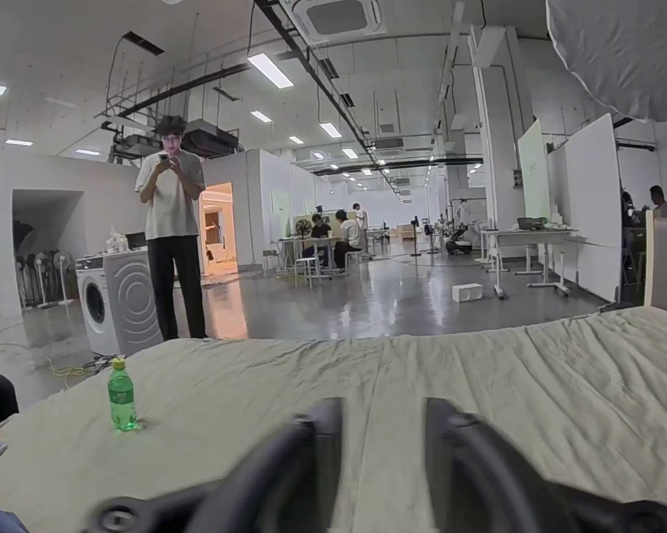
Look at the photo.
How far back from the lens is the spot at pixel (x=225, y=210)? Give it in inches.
299.2 inches.

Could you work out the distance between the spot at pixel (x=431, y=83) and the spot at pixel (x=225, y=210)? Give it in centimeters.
597.8 centimeters.

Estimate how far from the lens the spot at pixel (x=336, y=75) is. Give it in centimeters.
672.5 centimeters.

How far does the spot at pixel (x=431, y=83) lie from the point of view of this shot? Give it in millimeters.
6494 millimeters.

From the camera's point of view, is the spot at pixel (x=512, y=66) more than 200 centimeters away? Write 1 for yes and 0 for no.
1

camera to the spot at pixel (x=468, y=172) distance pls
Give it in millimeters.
6805 millimeters.

